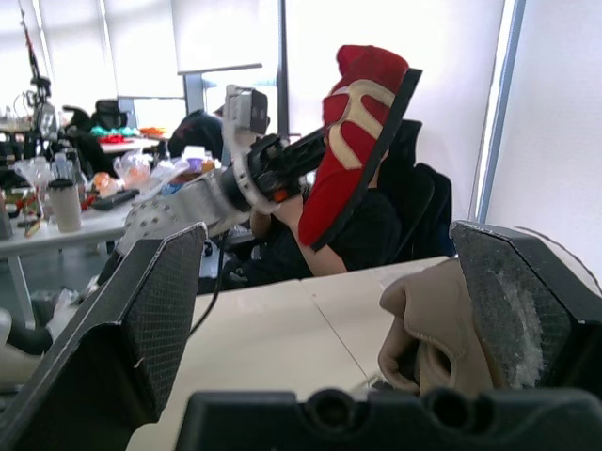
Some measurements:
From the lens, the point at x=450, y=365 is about 23cm away.
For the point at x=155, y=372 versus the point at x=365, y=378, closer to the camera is the point at x=155, y=372.
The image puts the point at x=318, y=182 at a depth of 26cm.
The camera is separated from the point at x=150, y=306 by 7cm.
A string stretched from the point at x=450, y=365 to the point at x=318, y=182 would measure 15cm.
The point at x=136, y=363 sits 6cm from the camera.
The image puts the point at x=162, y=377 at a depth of 7cm.
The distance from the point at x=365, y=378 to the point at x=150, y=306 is 52cm.
